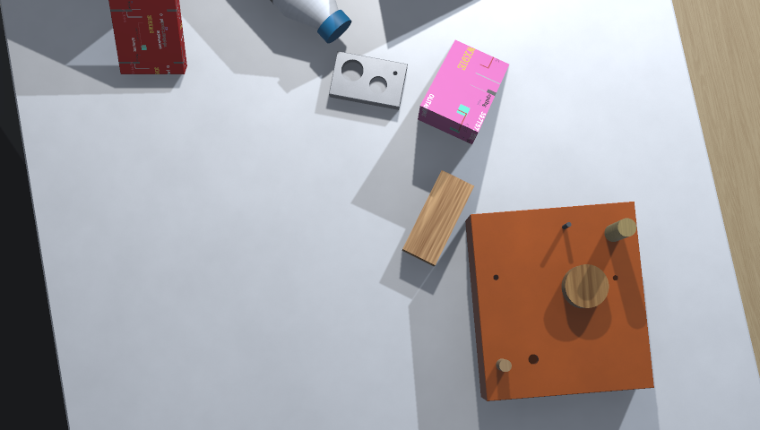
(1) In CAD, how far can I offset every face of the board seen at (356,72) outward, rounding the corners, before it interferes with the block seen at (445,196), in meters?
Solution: ~0.070 m
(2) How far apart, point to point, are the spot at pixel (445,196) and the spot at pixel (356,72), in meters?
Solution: ~0.144 m
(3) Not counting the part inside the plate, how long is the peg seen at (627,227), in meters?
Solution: ~0.051 m
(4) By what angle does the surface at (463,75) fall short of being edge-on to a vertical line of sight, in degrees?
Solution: ~54°
